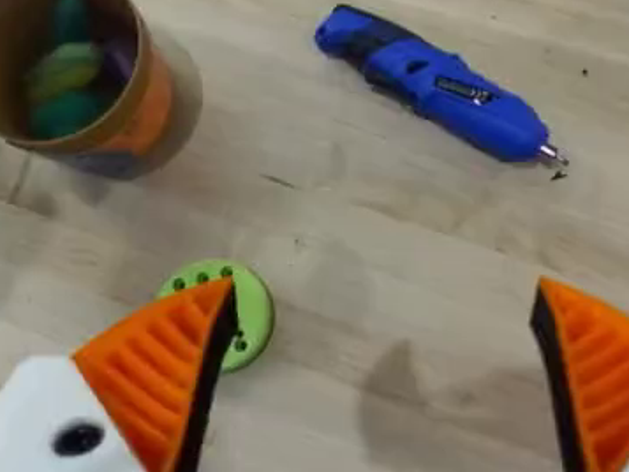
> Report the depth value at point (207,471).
0.493 m
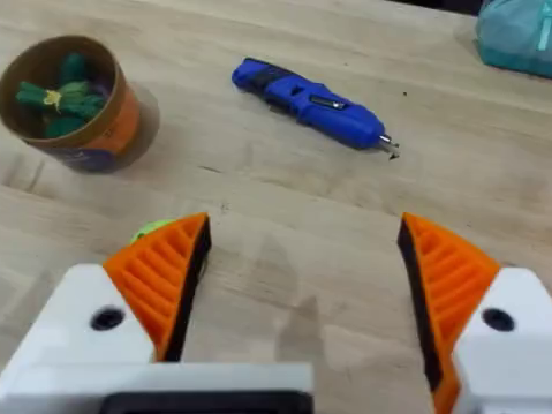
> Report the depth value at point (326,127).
0.491 m
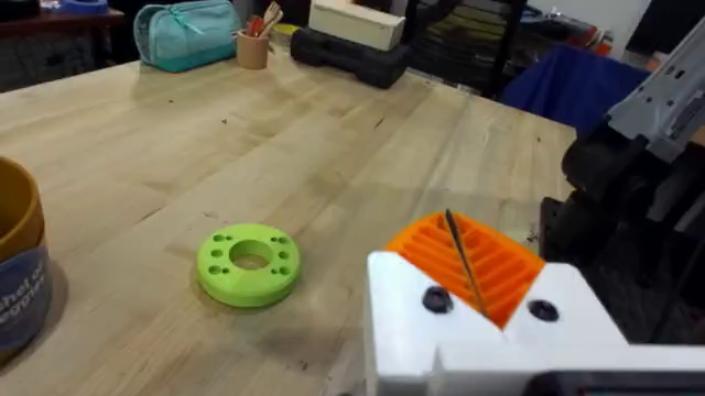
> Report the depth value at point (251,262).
0.364 m
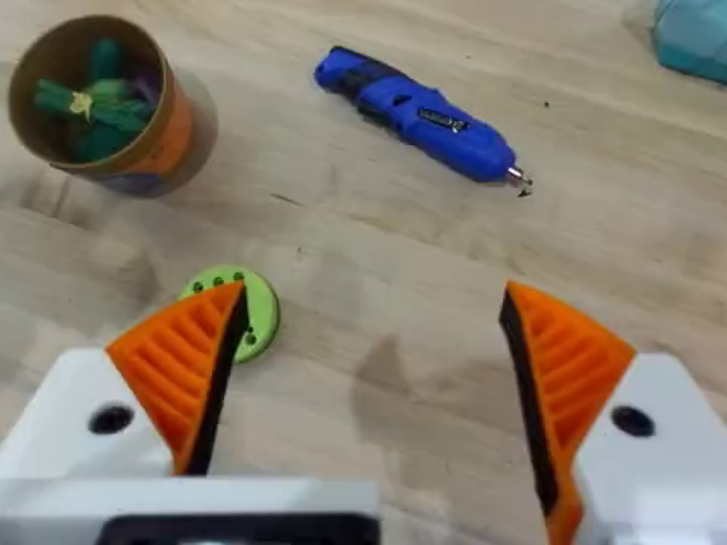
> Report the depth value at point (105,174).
0.464 m
